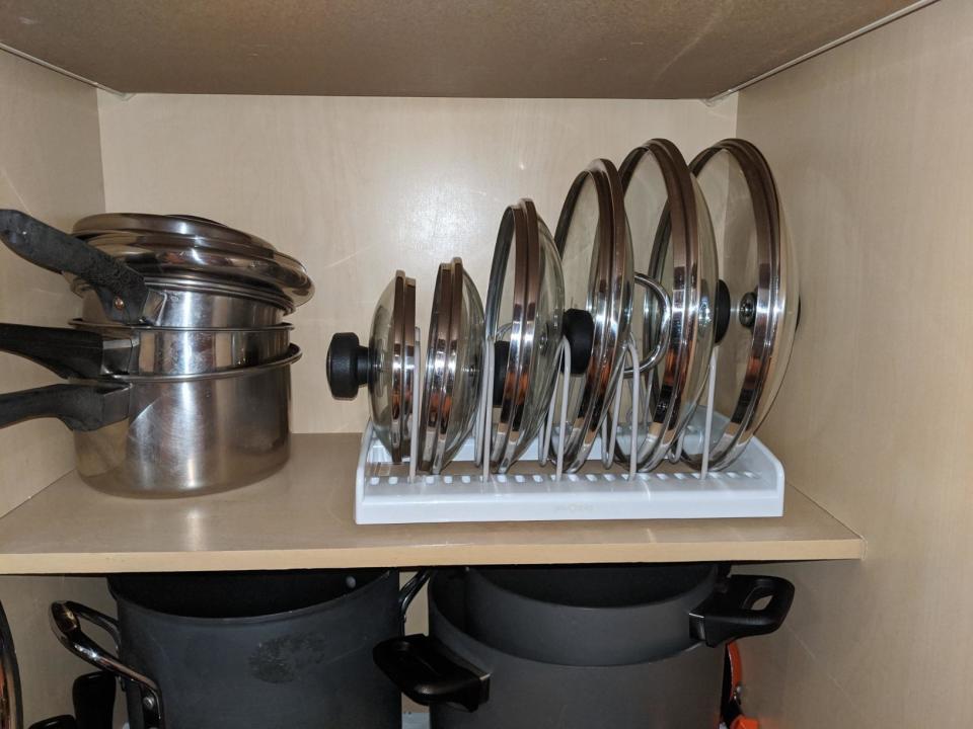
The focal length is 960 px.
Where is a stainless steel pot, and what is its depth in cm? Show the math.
Pixel: (195, 304)
Edge pixels: (81, 300), (292, 308)
Size in the image = √((292 − 81)² + (308 − 300)²) = 211 px
Actual size ≈ 16.7 cm
Distance = focal length × actual size / size in the image = 960 × 16.7 / 211 = 76.0 cm
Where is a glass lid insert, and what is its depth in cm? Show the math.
Pixel: (685, 286)
Edge pixels: (652, 468), (670, 143)
Size in the image = √((670 − 652)² + (468 − 143)²) = 325 px
Actual size ≈ 24.5 cm
Distance = focal length × actual size / size in the image = 960 × 24.5 / 325 = 72.4 cm
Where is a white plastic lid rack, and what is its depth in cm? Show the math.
Pixel: (565, 491)
Edge pixels: (355, 488), (783, 482)
Size in the image = √((783 − 355)² + (488 − 482)²) = 428 px
Actual size ≈ 32.8 cm
Distance = focal length × actual size / size in the image = 960 × 32.8 / 428 = 73.6 cm
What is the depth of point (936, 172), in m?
0.63
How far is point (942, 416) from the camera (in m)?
0.63
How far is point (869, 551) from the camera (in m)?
0.71
